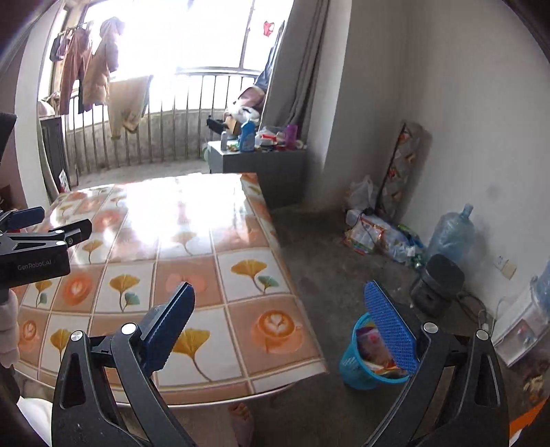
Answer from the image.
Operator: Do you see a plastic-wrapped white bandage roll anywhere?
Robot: No.
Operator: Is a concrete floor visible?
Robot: Yes.
